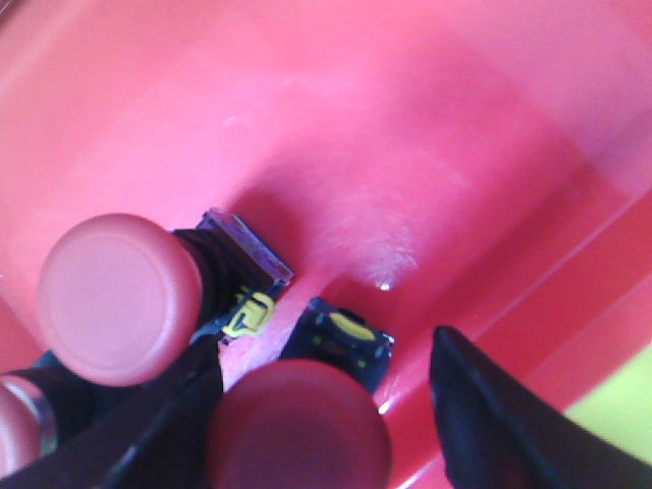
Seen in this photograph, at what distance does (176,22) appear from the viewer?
187 millimetres

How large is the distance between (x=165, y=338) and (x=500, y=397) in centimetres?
6.6

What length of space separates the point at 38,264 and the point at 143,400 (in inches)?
5.54

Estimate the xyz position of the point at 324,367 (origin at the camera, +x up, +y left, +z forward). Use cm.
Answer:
(-2.6, 0.0, 9.8)

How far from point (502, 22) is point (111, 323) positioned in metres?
0.147

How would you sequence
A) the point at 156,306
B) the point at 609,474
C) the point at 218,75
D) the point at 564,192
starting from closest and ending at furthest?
the point at 609,474 < the point at 156,306 < the point at 564,192 < the point at 218,75

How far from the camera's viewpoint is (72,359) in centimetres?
11.1

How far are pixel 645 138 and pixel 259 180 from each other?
125 millimetres

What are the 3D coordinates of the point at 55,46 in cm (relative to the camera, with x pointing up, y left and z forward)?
(7.3, 10.4, 19.7)

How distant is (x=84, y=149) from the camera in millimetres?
194

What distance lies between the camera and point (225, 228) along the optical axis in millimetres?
158

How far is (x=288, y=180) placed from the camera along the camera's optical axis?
0.586 ft

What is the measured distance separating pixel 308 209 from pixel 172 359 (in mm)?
82

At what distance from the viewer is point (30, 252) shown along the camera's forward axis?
0.199 m

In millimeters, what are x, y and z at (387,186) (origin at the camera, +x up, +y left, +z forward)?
(16, -22, 172)

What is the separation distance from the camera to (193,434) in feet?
0.296

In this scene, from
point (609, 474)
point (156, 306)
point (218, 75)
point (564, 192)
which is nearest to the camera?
point (609, 474)

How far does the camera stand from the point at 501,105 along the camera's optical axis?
165mm

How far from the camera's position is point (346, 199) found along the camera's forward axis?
0.174 metres

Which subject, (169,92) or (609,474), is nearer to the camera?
(609,474)

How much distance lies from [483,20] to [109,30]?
0.449 ft

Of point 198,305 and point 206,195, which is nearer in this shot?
point 198,305

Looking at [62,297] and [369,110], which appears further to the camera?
[369,110]
